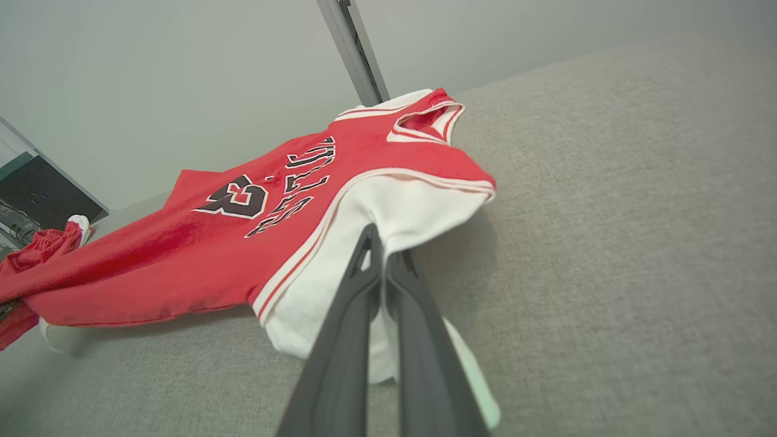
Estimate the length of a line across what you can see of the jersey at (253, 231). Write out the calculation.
True size ≈ 34.4 cm
Opposite edges: (80, 325), (453, 123)
Size in pixels = √((453 − 80)² + (325 − 123)²) = 424 px
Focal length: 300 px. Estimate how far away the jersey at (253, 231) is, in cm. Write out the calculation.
Depth = focal length × true size / size in pixels = 300 × 34.4 / 424 = 24.3 cm
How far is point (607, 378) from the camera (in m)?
0.111
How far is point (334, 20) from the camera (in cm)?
55.5
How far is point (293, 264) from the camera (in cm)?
15.6
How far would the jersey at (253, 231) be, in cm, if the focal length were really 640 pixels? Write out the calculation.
Depth = focal length × true size / size in pixels = 640 × 34.4 / 424 = 51.9 cm
